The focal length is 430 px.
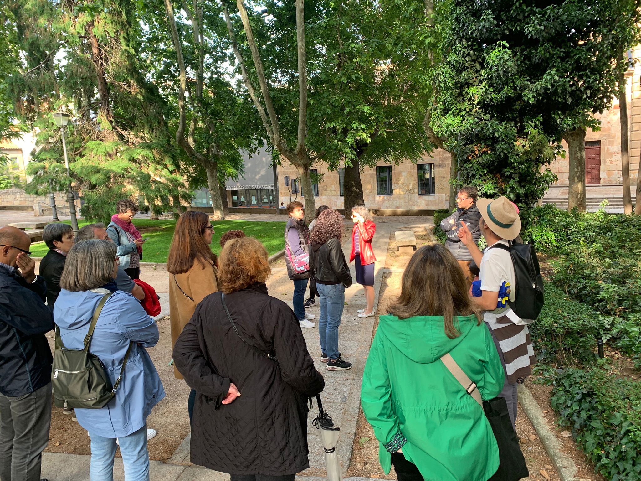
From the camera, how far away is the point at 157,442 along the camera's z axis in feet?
12.5

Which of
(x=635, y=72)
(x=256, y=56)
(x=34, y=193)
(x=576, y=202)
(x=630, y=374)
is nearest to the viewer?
(x=630, y=374)

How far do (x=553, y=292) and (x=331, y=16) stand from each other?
12.4 m

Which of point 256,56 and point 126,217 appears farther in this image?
point 256,56

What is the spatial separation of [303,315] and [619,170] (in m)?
28.3

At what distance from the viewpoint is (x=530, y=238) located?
32.2ft

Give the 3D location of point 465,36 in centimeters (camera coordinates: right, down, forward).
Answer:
(292, -409, 854)

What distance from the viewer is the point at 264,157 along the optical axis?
113 feet

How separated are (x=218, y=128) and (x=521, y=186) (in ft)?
41.4

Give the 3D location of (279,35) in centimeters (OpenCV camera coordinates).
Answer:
(-166, -819, 1697)

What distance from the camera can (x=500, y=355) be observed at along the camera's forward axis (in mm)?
3068

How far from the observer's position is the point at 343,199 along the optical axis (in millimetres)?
30625

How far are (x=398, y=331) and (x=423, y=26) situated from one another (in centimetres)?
1098

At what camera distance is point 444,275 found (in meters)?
2.06

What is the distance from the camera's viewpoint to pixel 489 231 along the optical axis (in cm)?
316

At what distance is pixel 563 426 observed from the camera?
12.1 ft

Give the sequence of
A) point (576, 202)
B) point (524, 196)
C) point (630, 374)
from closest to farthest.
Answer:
1. point (630, 374)
2. point (524, 196)
3. point (576, 202)

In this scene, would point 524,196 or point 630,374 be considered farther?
point 524,196

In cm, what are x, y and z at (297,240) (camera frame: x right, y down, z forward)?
(-33, -1, 613)

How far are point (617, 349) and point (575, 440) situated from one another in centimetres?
236

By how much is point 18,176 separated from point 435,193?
127 feet

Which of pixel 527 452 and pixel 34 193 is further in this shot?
pixel 34 193

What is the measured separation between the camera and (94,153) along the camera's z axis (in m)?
16.8
